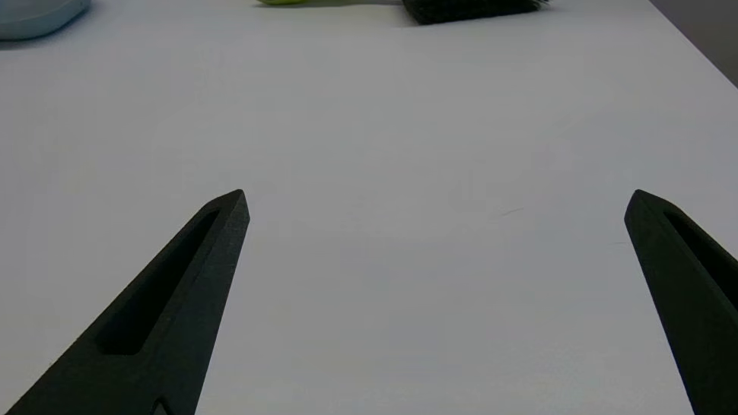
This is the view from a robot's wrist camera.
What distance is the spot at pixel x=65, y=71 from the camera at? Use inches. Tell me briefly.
About 18.7 inches.
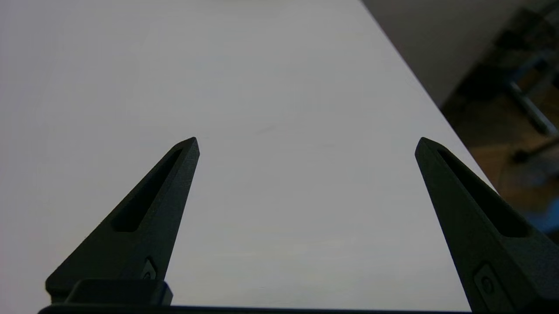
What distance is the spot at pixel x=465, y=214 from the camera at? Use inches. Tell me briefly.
About 3.4 inches.
